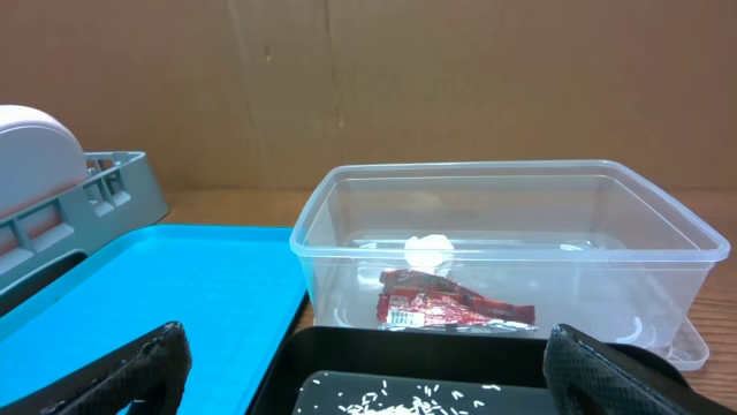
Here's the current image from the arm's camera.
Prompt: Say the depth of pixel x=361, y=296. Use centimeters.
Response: Roughly 30.8 cm.

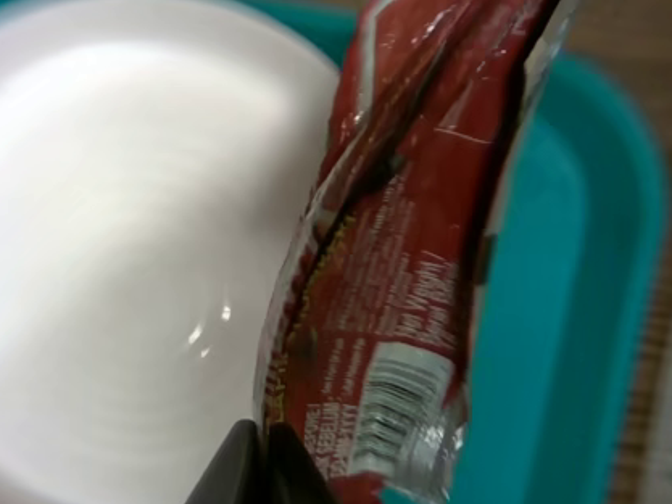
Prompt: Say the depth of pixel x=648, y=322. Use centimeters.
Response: Roughly 18.1 cm.

